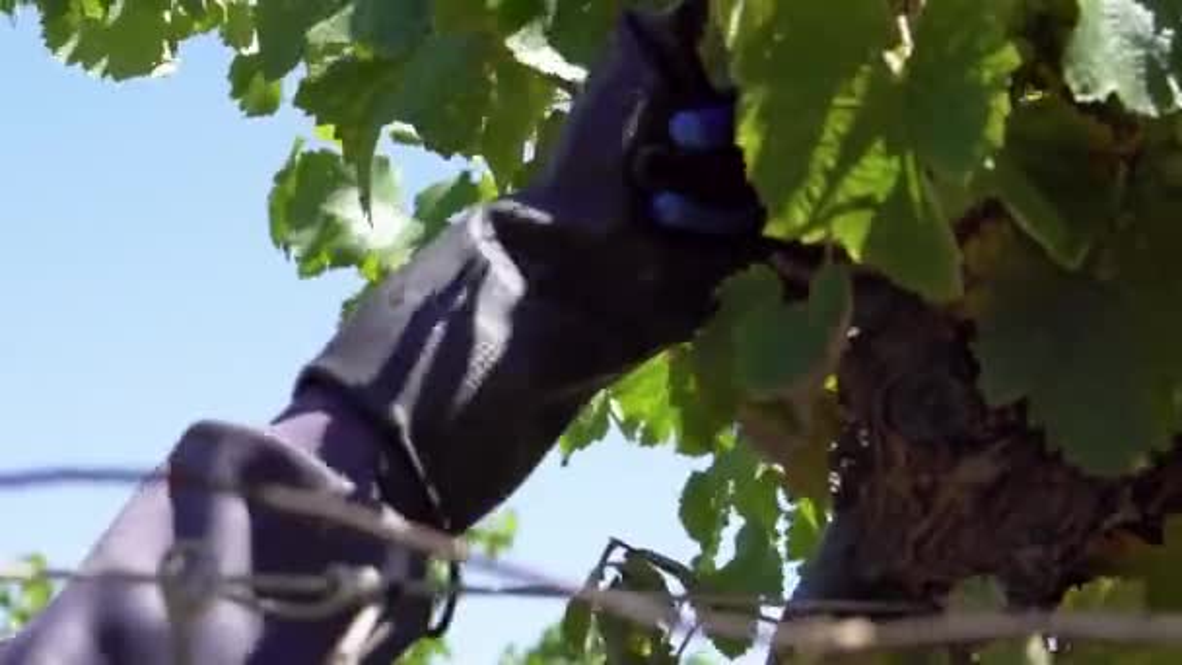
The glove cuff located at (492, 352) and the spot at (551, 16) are 0.29 metres apart.
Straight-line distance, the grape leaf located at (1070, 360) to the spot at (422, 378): 0.29 metres.
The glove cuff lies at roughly 1.75 metres from the camera.
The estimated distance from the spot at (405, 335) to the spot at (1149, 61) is 0.35 metres.
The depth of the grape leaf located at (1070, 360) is 1.70 metres.
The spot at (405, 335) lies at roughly 1.73 metres from the camera.
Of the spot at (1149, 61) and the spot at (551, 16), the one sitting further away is the spot at (551, 16).
